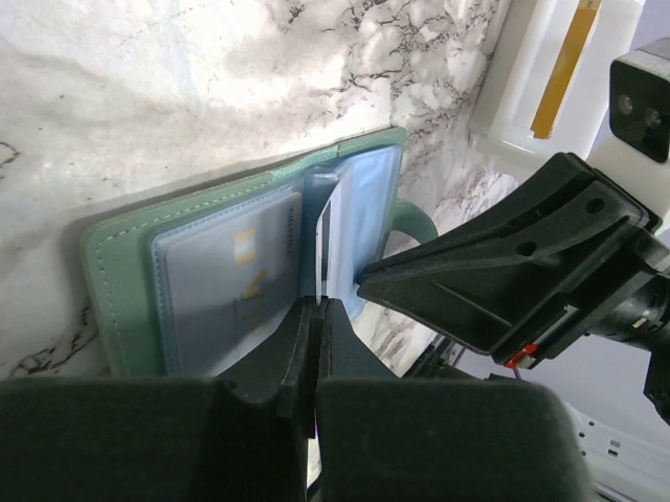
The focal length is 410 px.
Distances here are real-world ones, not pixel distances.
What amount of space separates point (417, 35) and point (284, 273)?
0.125m

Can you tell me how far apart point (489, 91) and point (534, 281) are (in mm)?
161

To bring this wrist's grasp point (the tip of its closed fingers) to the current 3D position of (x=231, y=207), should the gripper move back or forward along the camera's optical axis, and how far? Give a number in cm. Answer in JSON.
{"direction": "back", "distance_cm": 2.7}

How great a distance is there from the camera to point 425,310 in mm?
214

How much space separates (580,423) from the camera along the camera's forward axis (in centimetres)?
43.3

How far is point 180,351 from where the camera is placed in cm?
12.3

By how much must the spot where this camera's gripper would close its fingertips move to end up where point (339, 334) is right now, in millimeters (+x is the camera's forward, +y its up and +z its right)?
(-44, -1, 7)

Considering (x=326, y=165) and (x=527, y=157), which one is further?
(x=527, y=157)

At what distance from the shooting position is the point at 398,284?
0.204 m

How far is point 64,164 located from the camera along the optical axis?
82 mm

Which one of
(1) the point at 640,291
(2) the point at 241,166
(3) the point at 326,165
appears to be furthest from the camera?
(1) the point at 640,291

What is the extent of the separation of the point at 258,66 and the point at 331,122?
0.148 ft

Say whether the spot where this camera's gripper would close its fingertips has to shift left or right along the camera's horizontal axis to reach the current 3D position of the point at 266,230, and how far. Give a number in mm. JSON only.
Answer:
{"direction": "left", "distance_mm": 18}

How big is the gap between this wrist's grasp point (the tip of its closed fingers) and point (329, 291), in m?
0.018

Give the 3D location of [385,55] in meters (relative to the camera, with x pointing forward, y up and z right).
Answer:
(0.171, 0.084, 0.020)

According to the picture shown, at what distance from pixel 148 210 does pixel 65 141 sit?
0.074 ft

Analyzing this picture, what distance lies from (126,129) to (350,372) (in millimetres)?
71

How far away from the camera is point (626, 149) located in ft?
0.657

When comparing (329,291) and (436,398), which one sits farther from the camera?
(329,291)

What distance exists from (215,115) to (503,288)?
158 millimetres

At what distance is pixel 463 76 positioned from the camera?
10.21 inches

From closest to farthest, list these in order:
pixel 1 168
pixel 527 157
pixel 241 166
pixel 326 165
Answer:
pixel 1 168
pixel 241 166
pixel 326 165
pixel 527 157

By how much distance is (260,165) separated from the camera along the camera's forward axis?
0.130 meters

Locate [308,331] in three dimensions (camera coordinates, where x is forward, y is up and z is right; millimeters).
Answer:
(108, -20, -8)

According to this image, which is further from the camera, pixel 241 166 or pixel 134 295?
pixel 241 166

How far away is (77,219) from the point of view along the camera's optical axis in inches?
3.45

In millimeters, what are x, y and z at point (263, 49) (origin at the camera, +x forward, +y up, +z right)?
(114, 58, -21)
